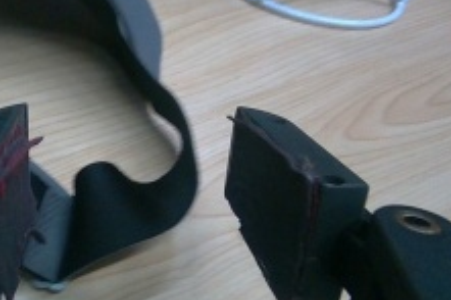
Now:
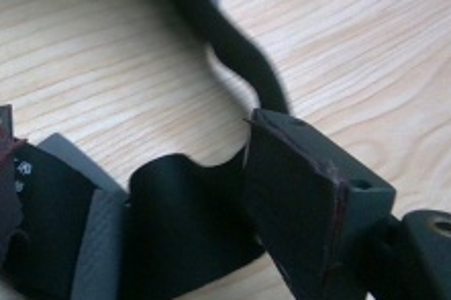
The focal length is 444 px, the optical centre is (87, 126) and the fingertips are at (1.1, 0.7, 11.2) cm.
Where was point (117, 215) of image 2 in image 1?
[64, 208]
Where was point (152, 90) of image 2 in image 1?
[101, 130]
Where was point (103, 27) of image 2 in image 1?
[67, 85]
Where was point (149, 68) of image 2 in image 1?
[101, 114]
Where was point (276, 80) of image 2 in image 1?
[191, 130]
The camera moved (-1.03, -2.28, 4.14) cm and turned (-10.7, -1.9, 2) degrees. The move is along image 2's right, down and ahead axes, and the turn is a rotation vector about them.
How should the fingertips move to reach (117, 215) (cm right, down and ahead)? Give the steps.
In image 1: (64, 208)
Lens distortion: small
Without the rotation = (64, 208) rotated by (10.7, 1.9, -2) degrees = (80, 125)
Disparity in y = 125 − 215 = -90 px
Pixels from centre = 125 − 126 = -1 px
Depth = (focal length × move down − pixels from centre × move ahead) / disparity = (444 × (-2.28) − (-1) × 4.14) / (-90) = (-1012.32 − (-4.14)) / (-90) = -1008.18 / (-90) = 11.2 cm
Right of the camera = (x − centre x) × depth / focal length = (117 − 87) × 11.2 / 444 = 0.8 cm
Down from the camera = (y − centre y) × depth / focal length = (215 − 126) × 11.2 / 444 = 2.2 cm
Offset = (right, down, depth) − fingertips = (0.8, 2.2, 11.2) − (1.1, 0.7, 11.2) = (-0.3, 1.5, 0.0) cm
Between the fingers? maybe
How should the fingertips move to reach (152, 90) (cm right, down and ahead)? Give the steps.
In image 1: (101, 130)
Lens distortion: small
Without the rotation = (101, 130) rotated by (10.7, 1.9, -2) degrees = (115, 45)
Disparity in y = 45 − 90 = -45 px
Pixels from centre = 45 − 126 = -81 px
Depth = (focal length × move down − pixels from centre × move ahead) / disparity = (444 × (-2.28) − (-81) × 4.14) / (-45) = (-1012.32 − (-335.34)) / (-45) = -676.98 / (-45) = 15.0 cm
Right of the camera = (x − centre x) × depth / focal length = (152 − 87) × 15.0 / 444 = 2.2 cm
Down from the camera = (y − centre y) × depth / focal length = (90 − 126) × 15.0 / 444 = -1.2 cm
Offset = (right, down, depth) − fingertips = (2.2, -1.2, 15.0) − (1.1, 0.7, 11.2) = (1.1, -1.9, 3.8) cm
Between the fingers? no
